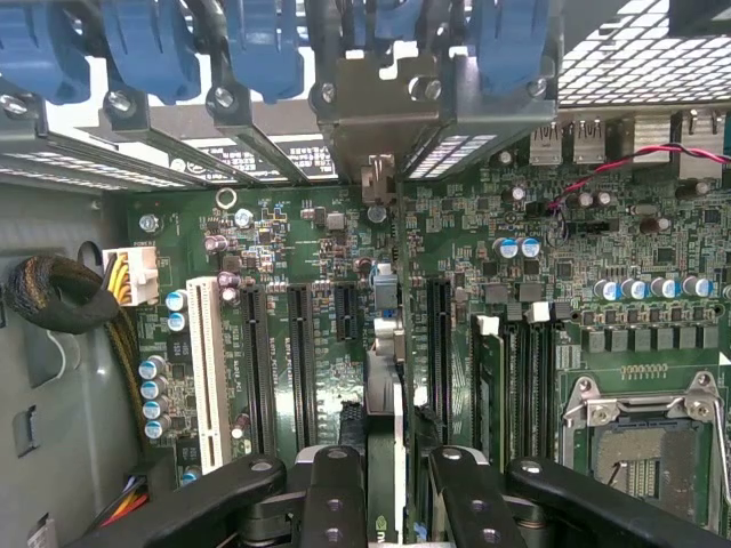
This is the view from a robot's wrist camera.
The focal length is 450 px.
1. What depth does the camera see the spot at pixel x=659, y=193 at? I need it in millimetres. Roughly is fine.
198
2. Please determine how far apart the spot at pixel x=256, y=396 and the spot at pixel x=439, y=292 are. I need it in millimetres. Roughly is fine.
95
3. The spot at pixel x=609, y=215 is how far from the camera? I need it in millimetres. Roughly is fine.
198
4. Please report the distance between the lens and the spot at pixel x=123, y=465. I need it in millimetres. Roughly is fine.
198
5. How much farther away does the spot at pixel x=256, y=396 sit than the spot at pixel x=378, y=94? I need it in millimetres. Roughly is fine.
120
6. Estimate how far from the lens the spot at pixel x=107, y=448 is. I need it in millimetres. Roughly is fine.
187
7. Quick one: depth of the spot at pixel x=439, y=292? I need it in millimetres. Roughly is fine.
197
